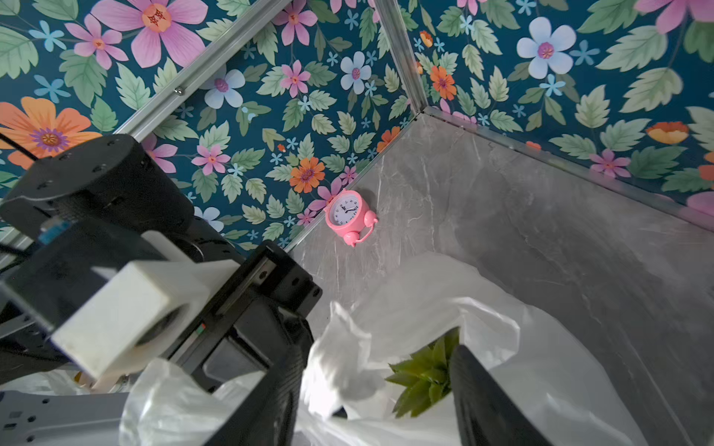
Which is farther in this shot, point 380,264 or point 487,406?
point 380,264

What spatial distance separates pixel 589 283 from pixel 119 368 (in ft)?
1.636

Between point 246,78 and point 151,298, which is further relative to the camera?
point 246,78

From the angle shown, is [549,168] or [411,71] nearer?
[549,168]

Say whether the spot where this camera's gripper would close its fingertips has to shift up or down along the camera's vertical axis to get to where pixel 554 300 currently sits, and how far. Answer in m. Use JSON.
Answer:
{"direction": "down", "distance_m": 0.066}

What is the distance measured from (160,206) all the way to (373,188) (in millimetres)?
522

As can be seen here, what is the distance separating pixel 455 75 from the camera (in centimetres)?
56.1

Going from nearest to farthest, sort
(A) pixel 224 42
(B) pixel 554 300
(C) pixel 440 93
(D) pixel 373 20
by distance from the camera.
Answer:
(B) pixel 554 300 → (A) pixel 224 42 → (D) pixel 373 20 → (C) pixel 440 93

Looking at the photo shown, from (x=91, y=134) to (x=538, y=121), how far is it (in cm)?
79.3

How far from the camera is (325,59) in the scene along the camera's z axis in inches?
22.35

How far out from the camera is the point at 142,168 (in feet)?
0.514

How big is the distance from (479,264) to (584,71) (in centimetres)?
30.5

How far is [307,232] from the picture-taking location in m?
0.707

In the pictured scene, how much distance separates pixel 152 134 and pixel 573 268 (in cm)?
76.0

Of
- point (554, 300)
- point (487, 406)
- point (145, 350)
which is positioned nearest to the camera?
point (487, 406)

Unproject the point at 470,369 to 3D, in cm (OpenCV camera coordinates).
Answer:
(3.3, 4.6, 8.1)

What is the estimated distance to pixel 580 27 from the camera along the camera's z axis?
0.321m

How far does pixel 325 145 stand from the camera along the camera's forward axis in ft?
2.217

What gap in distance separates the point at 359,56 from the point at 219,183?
435mm

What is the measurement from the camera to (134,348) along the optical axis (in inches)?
3.36

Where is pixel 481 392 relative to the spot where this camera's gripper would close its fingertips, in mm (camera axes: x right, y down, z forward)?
(32, -3, -22)

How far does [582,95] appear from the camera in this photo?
1.230ft

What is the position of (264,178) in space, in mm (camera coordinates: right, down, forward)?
(-261, -92, 630)

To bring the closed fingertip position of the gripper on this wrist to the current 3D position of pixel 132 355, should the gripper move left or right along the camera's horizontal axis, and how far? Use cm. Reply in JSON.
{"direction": "left", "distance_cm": 8.2}

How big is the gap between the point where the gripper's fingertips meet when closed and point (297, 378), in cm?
3.0

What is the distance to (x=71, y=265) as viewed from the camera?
89 millimetres

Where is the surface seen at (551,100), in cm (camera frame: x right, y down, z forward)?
(30.7, -18.3, 42.0)
